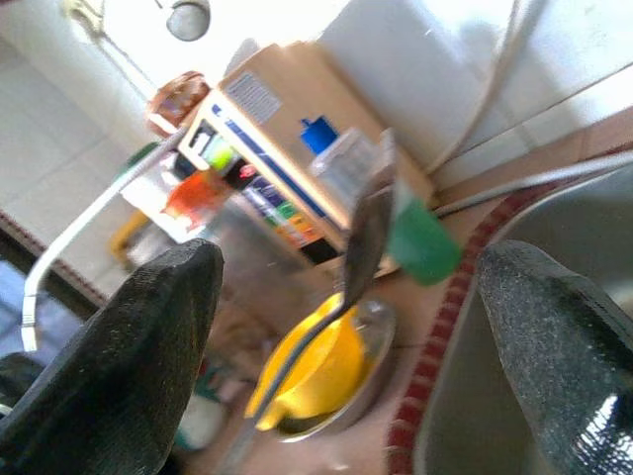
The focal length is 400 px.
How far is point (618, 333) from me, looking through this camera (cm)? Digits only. 6.1
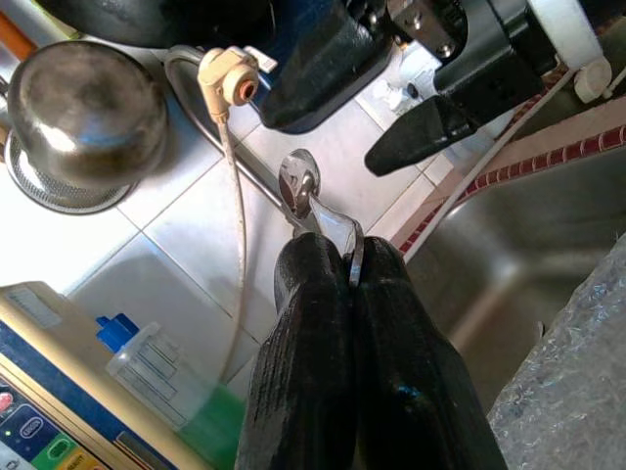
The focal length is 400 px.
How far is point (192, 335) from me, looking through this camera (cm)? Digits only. 54.3
